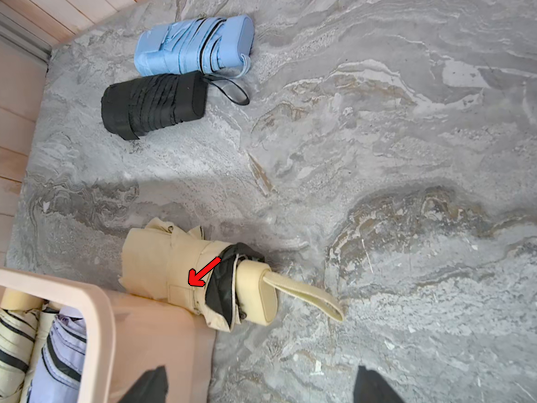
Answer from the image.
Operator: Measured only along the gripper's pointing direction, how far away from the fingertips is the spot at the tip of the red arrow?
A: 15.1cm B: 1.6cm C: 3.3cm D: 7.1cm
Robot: A
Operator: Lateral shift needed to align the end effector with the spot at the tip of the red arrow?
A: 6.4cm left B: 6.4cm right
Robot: A
